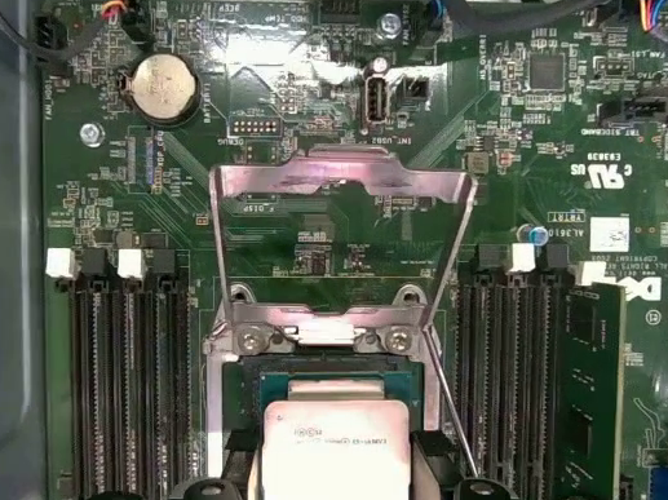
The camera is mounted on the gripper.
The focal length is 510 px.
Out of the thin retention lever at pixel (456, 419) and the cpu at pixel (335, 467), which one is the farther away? the thin retention lever
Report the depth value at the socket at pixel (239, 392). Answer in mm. about 167 millimeters
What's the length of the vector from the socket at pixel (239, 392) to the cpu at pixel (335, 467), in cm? about 4.0 centimeters
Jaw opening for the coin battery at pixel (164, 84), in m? about 0.021 meters
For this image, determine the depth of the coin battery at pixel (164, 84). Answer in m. about 0.160 meters
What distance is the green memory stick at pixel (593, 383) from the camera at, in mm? about 149 millimeters
